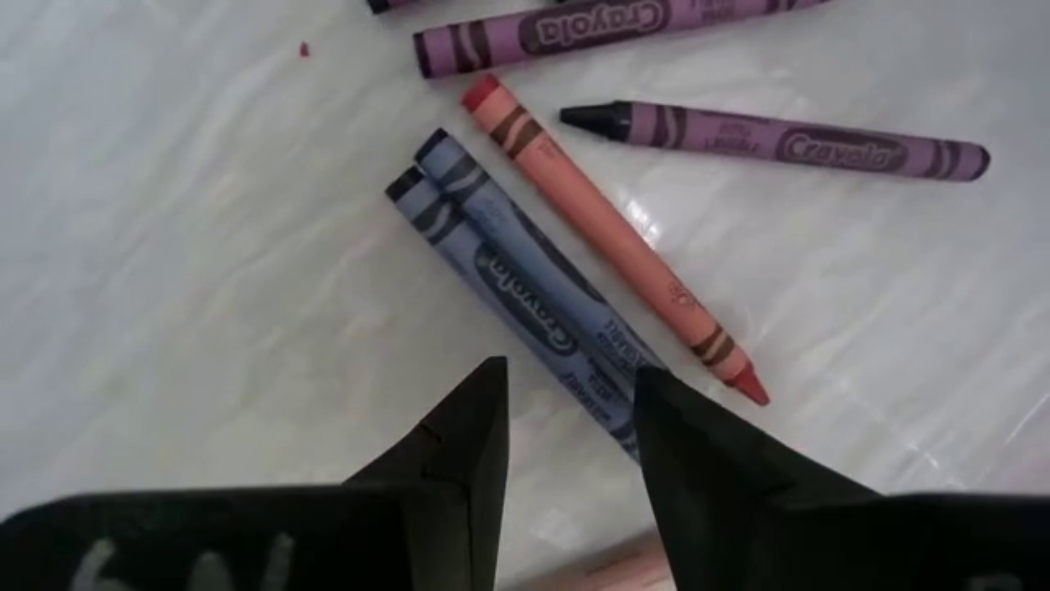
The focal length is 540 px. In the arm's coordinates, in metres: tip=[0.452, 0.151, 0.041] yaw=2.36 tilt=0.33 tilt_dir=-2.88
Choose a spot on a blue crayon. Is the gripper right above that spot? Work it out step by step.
Blue crayon: at (435, 215)
Spot straight below the gripper: (563, 375)
Offset right in the picture ~ -0.029 m
Offset up in the picture ~ 0.035 m
Picture right, in the arm's axes = (cos(yaw), sin(yaw)) = (cos(2.36), sin(2.36)) = (-0.710, 0.704)
Picture up, in the arm's axes = (-sin(yaw), cos(yaw)) = (-0.704, -0.710)
Move = offset right * picture right + offset up * picture up = -0.029 * (-0.710, 0.704) + 0.035 * (-0.704, -0.710) = (-0.004, -0.045) m
Target = tip + move = (0.452, 0.151) + (-0.004, -0.045) = (0.448, 0.106) m
Distance to move = sqrt((-0.004)**2 + (-0.045)**2) = 0.045 m
Lined up (within 0.02 m)? 0.045 >= 0.02, so no
